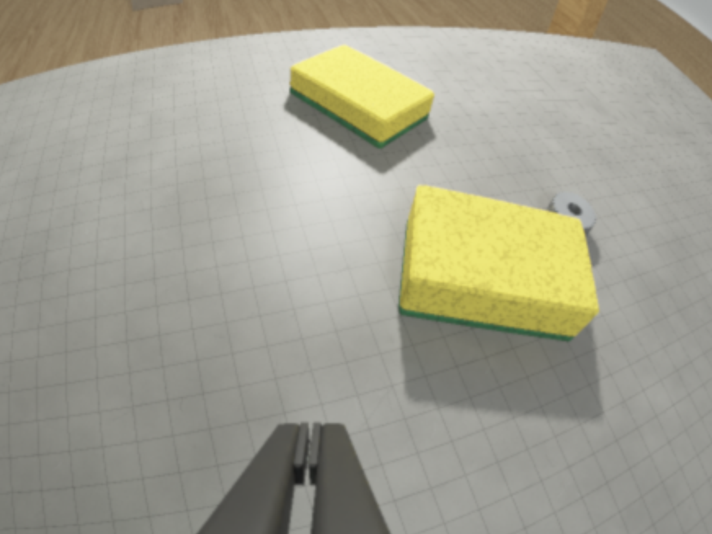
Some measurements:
(1) Are my fingertips within 0.27 m of the sponge at <495, 267>?
(a) Yes
(b) No
Solution: a
(2) In the end effector's frame, where vertically is the sponge at <361, 95> compared with the gripper's line of pointing?
(a) up by 0.120 m
(b) down by 0.120 m
Solution: a
(3) Tell me whether the jaws would still fall short of the gear once pushed 0.15 m along their axis.
(a) Yes
(b) No
Solution: a
(4) Which sits nearest the claw tips: point <480, 454> or point <102, 151>?
(a) point <480, 454>
(b) point <102, 151>
Solution: a
(5) Relative to my gripper, is the sponge at <361, 95> on the left or the right?
(a) left
(b) right
Solution: b
